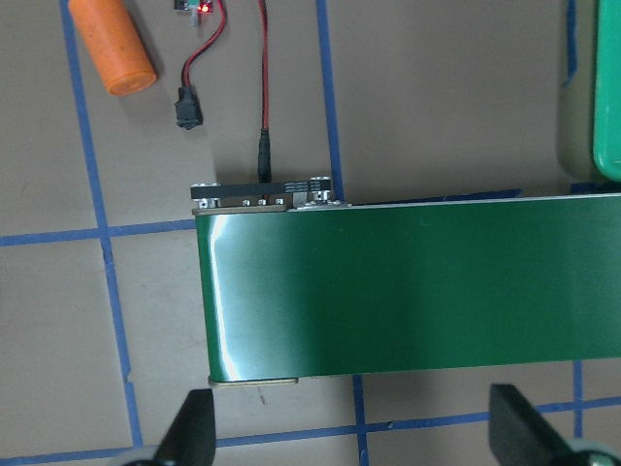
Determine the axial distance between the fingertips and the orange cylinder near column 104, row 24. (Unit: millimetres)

249 millimetres

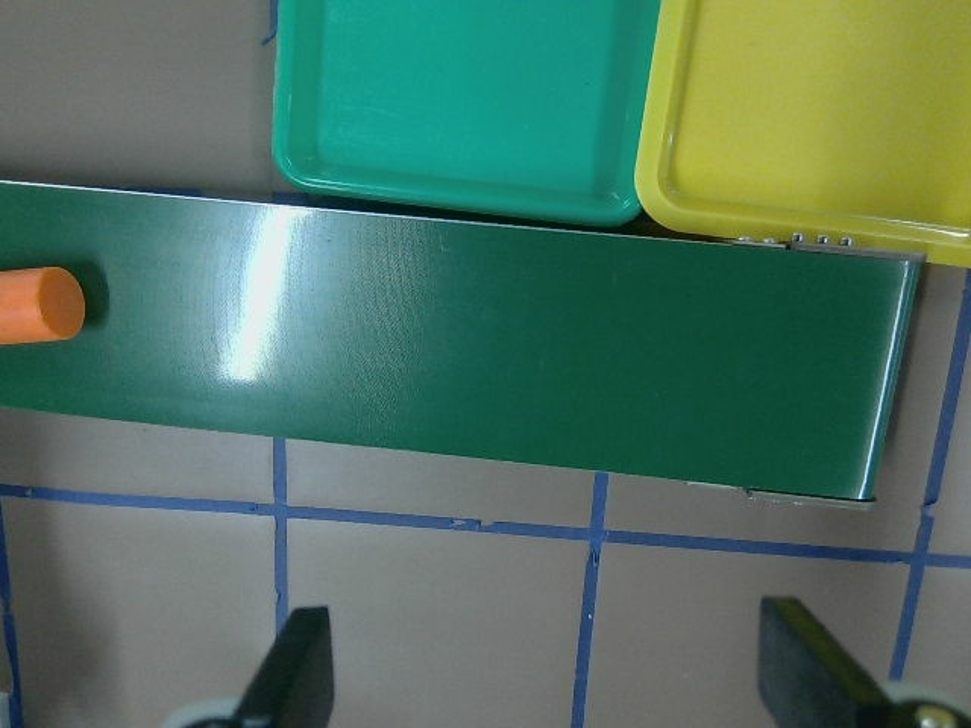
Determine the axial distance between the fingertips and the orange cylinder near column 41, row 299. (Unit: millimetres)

269 millimetres

